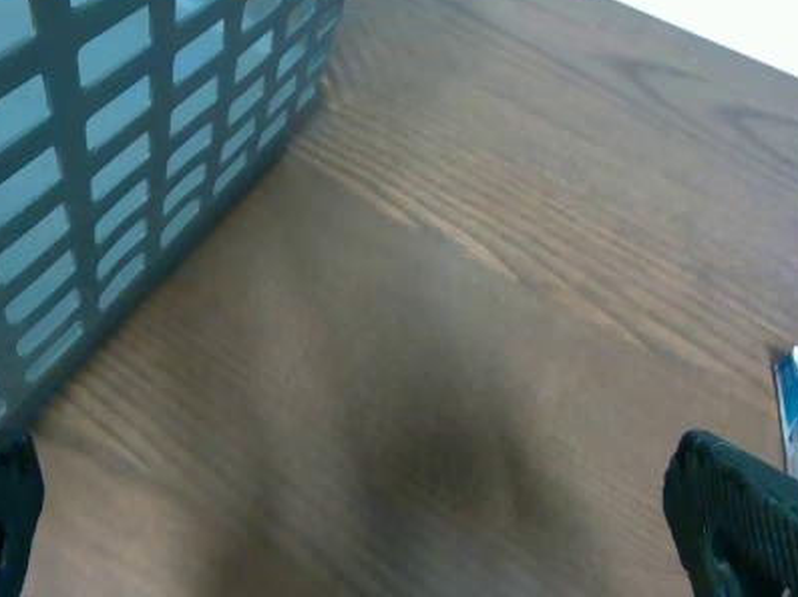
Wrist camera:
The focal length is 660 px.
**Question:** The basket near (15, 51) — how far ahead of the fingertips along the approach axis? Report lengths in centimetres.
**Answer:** 6.4 cm along the approach axis.

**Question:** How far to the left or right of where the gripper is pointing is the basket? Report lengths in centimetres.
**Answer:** Estimate: 6.7 cm left.

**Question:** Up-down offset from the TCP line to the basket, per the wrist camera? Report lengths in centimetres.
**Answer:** A correction of 4.8 cm up.

